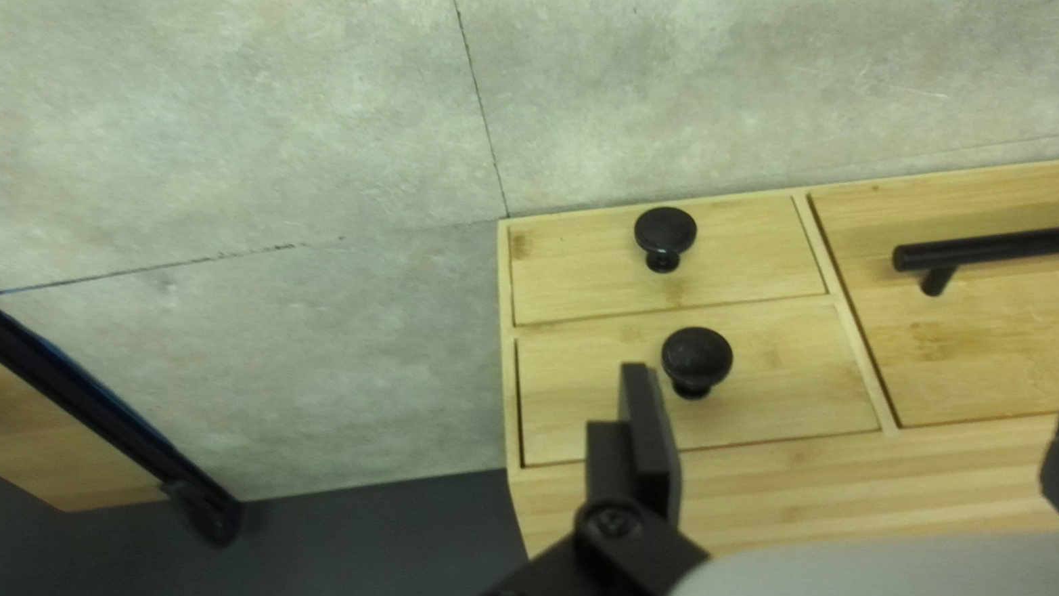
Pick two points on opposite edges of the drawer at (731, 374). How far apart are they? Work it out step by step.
Physical size ≈ 15.4 cm
Endpoints: (519, 396), (857, 362)
Apparent size = √((857 - 519)² + (396 - 362)²) = 340 px
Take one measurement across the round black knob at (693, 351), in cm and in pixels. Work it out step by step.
Physical size ≈ 2.9 cm
Endpoints: (681, 329), (712, 386)
Apparent size = √((712 - 681)² + (386 - 329)²) = 65 px
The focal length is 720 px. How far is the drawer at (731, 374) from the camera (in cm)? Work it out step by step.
Distance = focal length · physical size / apparent size = 720 · 15.4 / 340 = 32.6 cm
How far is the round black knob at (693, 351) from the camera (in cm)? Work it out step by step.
Distance = focal length · physical size / apparent size = 720 · 2.9 / 65 = 32.1 cm
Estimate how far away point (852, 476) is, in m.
0.331
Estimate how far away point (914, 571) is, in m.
0.077
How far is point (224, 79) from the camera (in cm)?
32.1
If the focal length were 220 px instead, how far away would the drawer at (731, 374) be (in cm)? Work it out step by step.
Distance = focal length · physical size / apparent size = 220 · 15.4 / 340 = 10.0 cm
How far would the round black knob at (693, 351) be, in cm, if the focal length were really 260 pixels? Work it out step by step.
Distance = focal length · physical size / apparent size = 260 · 2.9 / 65 = 11.6 cm
